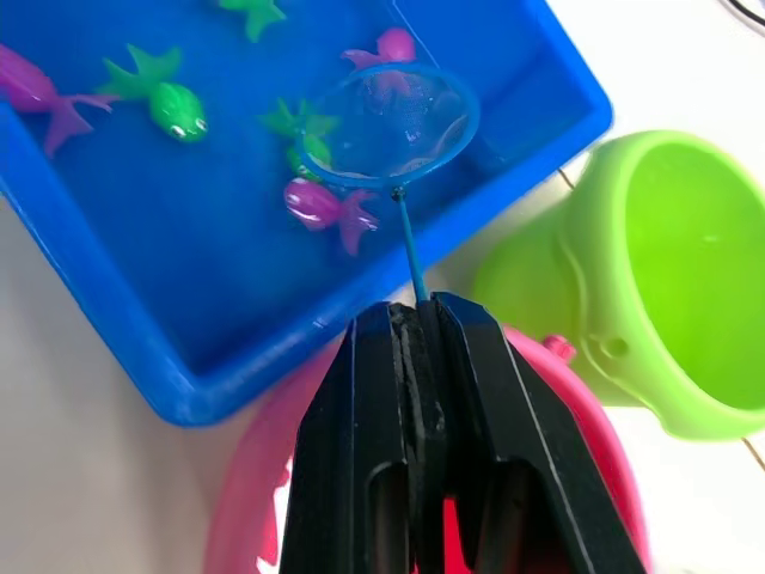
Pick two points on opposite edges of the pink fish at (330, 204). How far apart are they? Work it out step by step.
Physical span ~ 3.8 cm
Opposite edges: (292, 181), (371, 230)
Span in the image = sqrt((371 - 292)**2 + (230 - 181)**2) = 93 px
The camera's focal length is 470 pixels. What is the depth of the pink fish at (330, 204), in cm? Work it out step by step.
Depth = focal length * physical span / span in the image = 470 * 3.8 / 93 = 19.2 cm
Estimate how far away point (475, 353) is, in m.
0.068
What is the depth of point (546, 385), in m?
0.065
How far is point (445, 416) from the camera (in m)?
0.065
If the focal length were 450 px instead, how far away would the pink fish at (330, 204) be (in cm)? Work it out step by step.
Depth = focal length * physical span / span in the image = 450 * 3.8 / 93 = 18.4 cm
